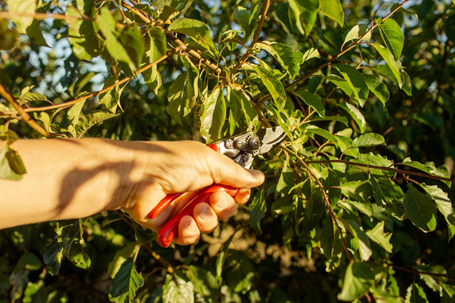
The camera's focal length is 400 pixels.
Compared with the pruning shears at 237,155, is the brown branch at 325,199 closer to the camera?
Yes.
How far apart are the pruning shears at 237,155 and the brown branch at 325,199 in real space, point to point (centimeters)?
Looks like 12.0 centimetres.
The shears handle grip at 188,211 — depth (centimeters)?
Estimated at 46.6 centimetres.
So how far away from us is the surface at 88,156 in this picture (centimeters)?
I'd say 39.8 centimetres.
